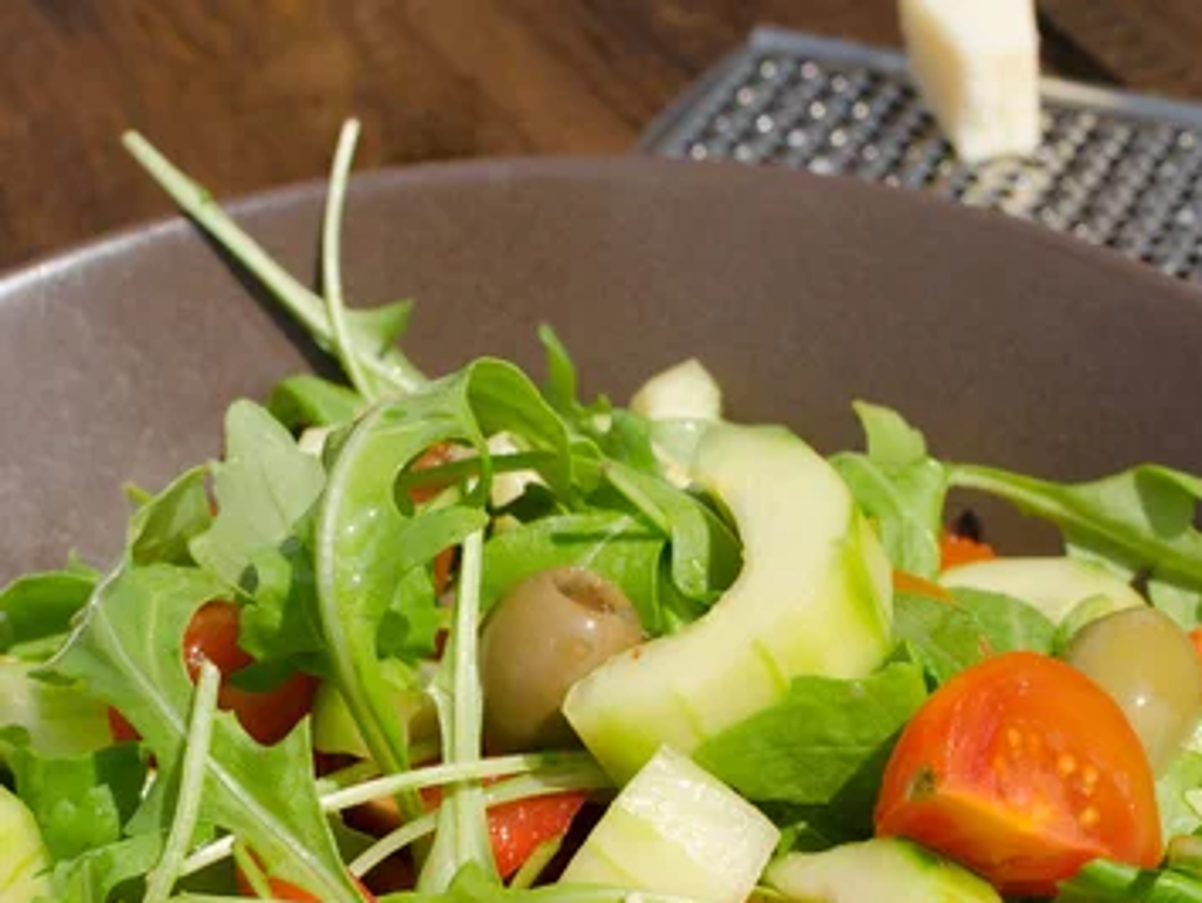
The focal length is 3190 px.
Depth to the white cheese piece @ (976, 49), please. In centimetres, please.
approximately 53.0 centimetres
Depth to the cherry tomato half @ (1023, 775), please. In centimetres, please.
approximately 33.8 centimetres
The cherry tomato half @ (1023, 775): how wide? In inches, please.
approximately 1.1 inches
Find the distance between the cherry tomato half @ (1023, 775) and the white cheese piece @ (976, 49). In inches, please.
approximately 8.9 inches
